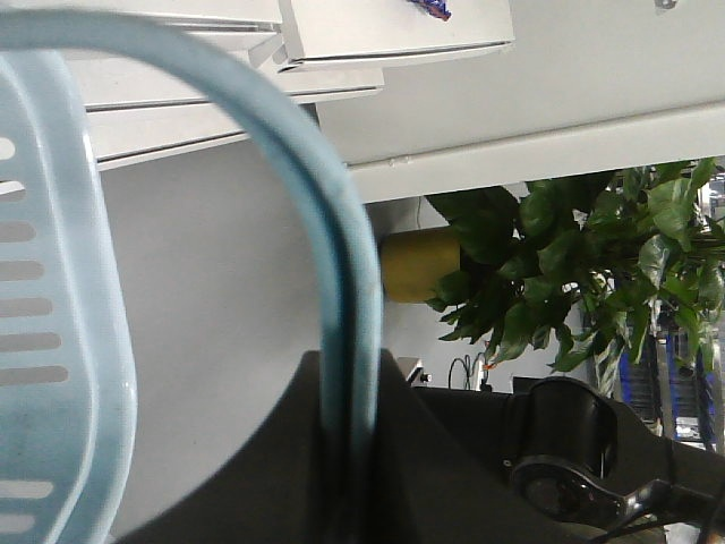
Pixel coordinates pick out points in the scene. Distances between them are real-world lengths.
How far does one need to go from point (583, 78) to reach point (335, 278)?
4.640 ft

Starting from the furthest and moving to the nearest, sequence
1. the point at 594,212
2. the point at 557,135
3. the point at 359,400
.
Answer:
the point at 594,212 → the point at 557,135 → the point at 359,400

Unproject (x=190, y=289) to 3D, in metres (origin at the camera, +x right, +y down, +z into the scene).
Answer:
(-0.354, 0.092, 1.263)

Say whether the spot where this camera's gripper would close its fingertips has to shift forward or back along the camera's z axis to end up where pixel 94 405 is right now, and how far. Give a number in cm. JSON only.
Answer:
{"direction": "forward", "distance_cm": 12.6}

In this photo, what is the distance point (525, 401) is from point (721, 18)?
3.709 ft

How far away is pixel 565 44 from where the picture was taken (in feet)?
4.346

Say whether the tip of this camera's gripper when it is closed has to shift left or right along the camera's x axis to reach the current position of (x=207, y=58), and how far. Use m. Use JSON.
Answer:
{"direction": "left", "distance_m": 0.020}

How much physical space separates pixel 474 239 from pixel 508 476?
4.741 feet

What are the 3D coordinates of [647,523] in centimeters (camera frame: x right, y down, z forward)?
(22.3, 20.5, 42.3)

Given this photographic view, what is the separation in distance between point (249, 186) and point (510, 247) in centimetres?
87.3

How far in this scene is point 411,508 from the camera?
0.063 m

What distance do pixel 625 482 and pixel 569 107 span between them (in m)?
1.141

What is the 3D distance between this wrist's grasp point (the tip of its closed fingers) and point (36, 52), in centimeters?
14.6

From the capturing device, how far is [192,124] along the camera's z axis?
1.126m

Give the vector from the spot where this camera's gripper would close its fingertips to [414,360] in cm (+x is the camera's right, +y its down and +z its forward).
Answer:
(6.1, 7.5, 40.7)

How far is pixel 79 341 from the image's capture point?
25.0 centimetres

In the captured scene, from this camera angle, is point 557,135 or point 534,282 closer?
point 557,135

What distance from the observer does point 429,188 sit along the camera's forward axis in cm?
157.8

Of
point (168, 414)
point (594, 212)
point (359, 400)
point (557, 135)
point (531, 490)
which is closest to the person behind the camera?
point (359, 400)

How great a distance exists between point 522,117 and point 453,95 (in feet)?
0.620

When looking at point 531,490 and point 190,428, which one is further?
point 190,428

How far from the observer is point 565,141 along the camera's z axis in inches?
54.50

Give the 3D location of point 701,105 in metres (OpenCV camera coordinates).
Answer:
(0.766, -0.310, 1.230)

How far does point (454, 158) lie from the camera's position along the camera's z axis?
5.025 feet

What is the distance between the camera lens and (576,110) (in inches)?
53.31

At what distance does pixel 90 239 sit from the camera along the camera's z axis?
0.259 meters

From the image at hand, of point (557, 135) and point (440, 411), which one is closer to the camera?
point (440, 411)
